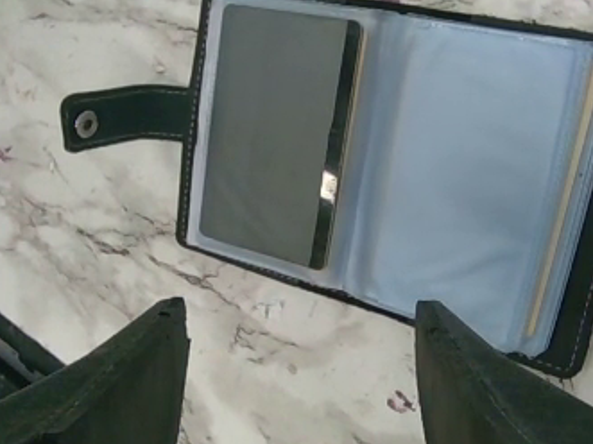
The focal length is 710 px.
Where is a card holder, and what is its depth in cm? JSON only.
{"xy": [389, 156], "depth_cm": 22.8}
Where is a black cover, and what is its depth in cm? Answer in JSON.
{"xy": [131, 108], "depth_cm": 25.9}
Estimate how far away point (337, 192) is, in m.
0.239
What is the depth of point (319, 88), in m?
0.235
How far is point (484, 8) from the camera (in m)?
0.217
